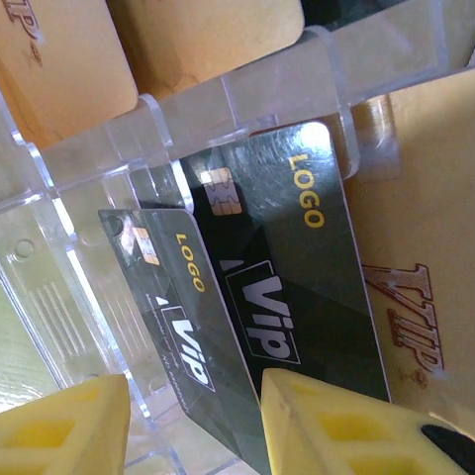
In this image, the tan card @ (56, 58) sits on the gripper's left.
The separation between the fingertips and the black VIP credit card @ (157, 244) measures 37 mm.
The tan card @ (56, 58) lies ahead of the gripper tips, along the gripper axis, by 24 mm.
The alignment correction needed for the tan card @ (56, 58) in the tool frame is 31 mm left and 73 mm up.
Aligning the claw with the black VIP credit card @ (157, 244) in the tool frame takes 10 mm left and 29 mm up.
